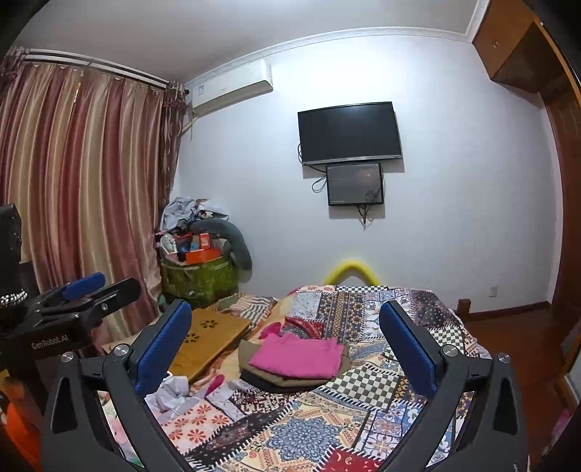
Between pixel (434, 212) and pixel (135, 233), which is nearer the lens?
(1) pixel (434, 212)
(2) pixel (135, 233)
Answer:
(1) pixel (434, 212)
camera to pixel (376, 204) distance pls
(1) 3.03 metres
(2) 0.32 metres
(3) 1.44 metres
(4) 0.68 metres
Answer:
(3) 1.44 metres
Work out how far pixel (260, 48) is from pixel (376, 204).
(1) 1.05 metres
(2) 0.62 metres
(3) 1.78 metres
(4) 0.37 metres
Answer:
(3) 1.78 metres
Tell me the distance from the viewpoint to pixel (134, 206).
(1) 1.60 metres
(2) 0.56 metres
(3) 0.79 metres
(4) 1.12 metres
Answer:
(1) 1.60 metres
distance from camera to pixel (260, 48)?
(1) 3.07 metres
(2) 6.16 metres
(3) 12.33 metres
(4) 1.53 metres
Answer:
(4) 1.53 metres
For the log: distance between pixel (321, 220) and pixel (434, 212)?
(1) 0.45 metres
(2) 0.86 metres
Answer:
(2) 0.86 metres
